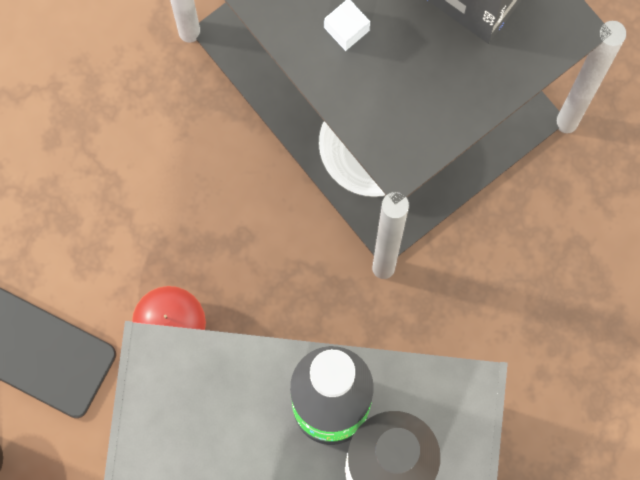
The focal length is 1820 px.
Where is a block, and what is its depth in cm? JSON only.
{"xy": [347, 24], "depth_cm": 146.5}
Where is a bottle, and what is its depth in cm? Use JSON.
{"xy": [331, 394], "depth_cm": 121.3}
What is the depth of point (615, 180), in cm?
176.1
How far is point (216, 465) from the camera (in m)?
1.432
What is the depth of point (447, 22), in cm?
149.2
